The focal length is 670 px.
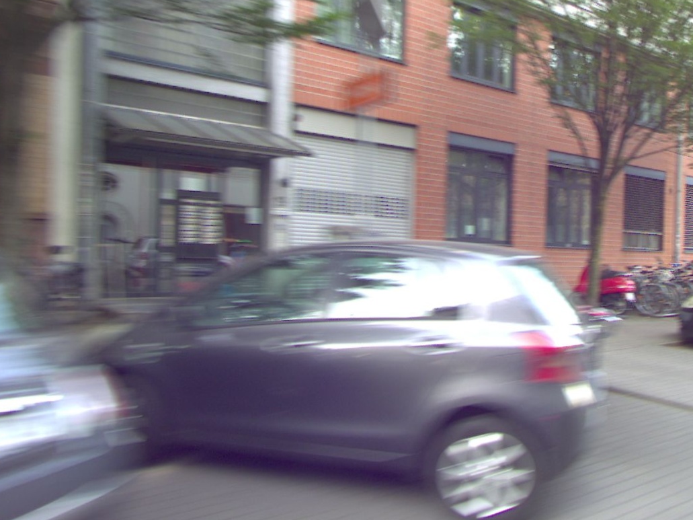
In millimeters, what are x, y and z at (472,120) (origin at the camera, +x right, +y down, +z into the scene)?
(3024, -3200, 15734)

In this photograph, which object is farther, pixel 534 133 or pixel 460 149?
pixel 534 133

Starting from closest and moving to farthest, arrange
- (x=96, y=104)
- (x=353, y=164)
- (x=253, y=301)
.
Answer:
(x=253, y=301) < (x=96, y=104) < (x=353, y=164)

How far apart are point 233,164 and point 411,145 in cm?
416

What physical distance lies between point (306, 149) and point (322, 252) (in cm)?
958

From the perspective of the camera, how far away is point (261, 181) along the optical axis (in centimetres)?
1349

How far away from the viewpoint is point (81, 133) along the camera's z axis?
11036mm

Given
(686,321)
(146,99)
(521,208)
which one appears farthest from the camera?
(521,208)

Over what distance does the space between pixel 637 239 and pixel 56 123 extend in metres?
16.3

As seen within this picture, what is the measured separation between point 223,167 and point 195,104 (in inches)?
88.6

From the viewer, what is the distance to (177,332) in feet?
14.3

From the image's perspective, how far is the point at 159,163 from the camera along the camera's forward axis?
12057 mm

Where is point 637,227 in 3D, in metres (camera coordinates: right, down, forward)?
(9.00, -0.98, 19.85)

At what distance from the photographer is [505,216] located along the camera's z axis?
1697 centimetres

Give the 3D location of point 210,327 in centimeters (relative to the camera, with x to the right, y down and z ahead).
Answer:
(-85, 41, 432)

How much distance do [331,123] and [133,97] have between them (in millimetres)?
3840

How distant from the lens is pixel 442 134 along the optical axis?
1522cm

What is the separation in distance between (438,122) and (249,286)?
11.6 m

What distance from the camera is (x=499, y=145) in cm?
1625

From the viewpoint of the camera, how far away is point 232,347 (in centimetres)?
414

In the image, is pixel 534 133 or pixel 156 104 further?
pixel 534 133

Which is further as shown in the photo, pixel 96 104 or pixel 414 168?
pixel 414 168

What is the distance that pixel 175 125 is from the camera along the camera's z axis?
11.0 metres
